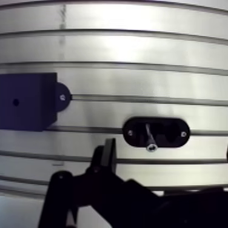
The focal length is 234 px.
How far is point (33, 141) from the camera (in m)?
0.36
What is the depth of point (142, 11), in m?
0.33
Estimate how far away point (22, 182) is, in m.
0.37
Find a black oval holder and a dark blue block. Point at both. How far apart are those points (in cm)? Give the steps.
Black oval holder: at (171, 133), depth ~ 33.2 cm
Dark blue block: at (22, 101), depth ~ 27.4 cm
Difference across the image ~ 20.3 cm
Depth difference = 33.2 - 27.4 = 5.8 cm
Distance = sqrt(difference across the image**2 + depth difference**2) = sqrt(20.3**2 + 5.8**2) = 21.1 cm
